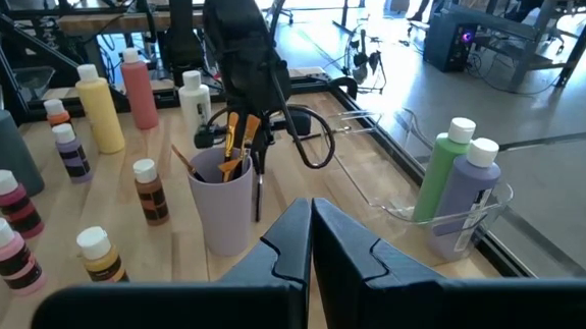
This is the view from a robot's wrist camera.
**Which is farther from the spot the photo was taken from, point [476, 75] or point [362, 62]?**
Of point [476, 75] and point [362, 62], the more remote from the camera is point [476, 75].

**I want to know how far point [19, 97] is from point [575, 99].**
The distance from point [19, 97] to point [575, 99] is 12 feet.

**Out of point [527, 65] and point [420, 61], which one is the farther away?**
Checking point [527, 65] against point [420, 61], the farther from the camera turns out to be point [420, 61].

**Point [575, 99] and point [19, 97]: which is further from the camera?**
Of point [575, 99] and point [19, 97], the more remote from the camera is point [575, 99].

